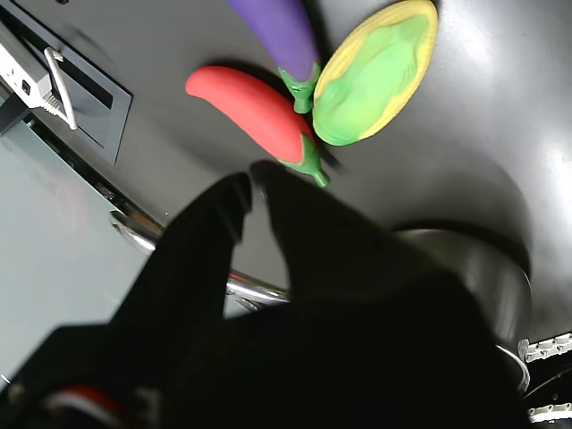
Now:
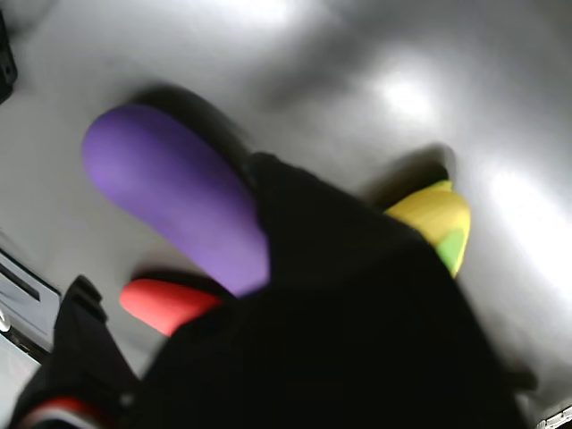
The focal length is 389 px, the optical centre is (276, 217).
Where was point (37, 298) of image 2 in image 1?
[109, 106]
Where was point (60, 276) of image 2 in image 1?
[136, 77]
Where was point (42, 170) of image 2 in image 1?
out of view
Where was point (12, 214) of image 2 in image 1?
[110, 24]
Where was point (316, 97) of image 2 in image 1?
out of view
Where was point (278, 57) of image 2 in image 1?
out of view
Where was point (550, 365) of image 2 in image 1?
[542, 249]
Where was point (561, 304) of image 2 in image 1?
[545, 160]
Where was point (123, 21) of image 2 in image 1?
out of view
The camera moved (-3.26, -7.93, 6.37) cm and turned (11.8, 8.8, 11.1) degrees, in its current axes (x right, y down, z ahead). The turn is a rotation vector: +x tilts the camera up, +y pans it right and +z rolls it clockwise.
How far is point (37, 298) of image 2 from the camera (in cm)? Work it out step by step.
In image 1: (109, 106)
Lens distortion: too large to triangulate
Depth ≈ 29.3 cm
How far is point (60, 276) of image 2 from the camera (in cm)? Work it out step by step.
In image 1: (136, 77)
Lens distortion: too large to triangulate
Depth ≈ 25.8 cm
